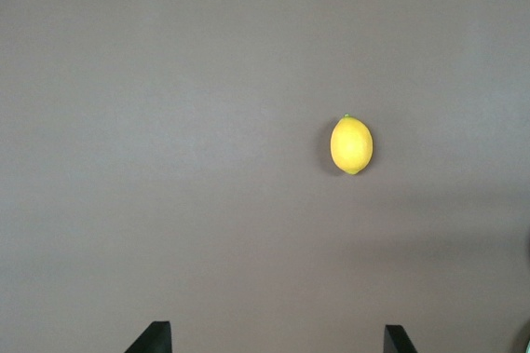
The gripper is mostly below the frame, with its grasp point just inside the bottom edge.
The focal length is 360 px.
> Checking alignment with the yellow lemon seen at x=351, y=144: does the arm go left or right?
right
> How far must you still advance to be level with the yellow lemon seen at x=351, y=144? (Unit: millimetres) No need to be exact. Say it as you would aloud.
four hundred millimetres
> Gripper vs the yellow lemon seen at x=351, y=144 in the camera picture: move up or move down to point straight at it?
up
